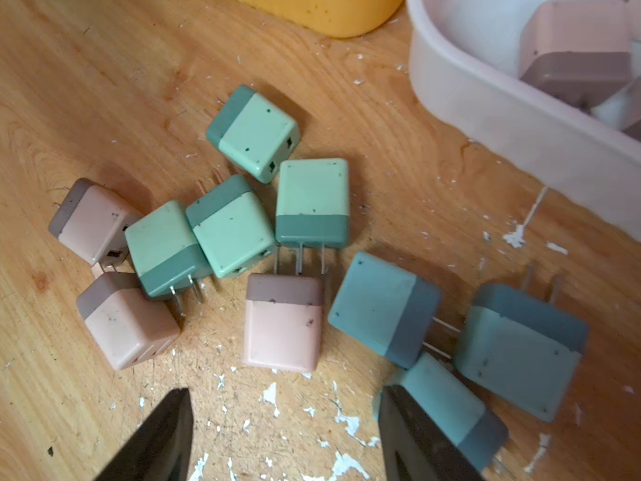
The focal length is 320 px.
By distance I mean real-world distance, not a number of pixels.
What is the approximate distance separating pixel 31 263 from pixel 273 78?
22.1 cm

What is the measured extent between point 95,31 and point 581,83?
0.341 meters

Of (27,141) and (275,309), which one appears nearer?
(275,309)

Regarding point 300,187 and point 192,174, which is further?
point 192,174

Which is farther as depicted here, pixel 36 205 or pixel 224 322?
pixel 36 205

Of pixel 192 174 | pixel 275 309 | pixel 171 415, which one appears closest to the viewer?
pixel 171 415

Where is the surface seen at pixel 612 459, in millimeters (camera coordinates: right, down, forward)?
(137, 96, 173)

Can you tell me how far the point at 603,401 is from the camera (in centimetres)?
17.6

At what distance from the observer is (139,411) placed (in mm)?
193

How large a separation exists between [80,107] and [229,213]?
172mm

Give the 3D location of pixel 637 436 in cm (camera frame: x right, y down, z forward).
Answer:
(14.9, 8.6, 17.3)

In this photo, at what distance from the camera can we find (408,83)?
20.9 cm

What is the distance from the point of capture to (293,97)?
21.4cm

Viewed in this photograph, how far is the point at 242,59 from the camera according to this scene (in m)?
0.222

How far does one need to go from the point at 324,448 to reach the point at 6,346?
0.231 meters

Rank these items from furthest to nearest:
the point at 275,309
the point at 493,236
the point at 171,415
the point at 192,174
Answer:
the point at 192,174 > the point at 493,236 > the point at 275,309 > the point at 171,415

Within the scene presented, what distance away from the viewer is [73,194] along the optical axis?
0.188 metres

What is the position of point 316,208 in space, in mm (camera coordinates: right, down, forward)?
(-4, -17, 176)

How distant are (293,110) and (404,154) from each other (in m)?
0.079

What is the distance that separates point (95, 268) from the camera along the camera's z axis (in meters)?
0.180

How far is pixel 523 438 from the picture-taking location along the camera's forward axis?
0.176 metres

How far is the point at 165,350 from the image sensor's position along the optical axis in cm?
19.7

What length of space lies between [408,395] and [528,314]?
97 millimetres
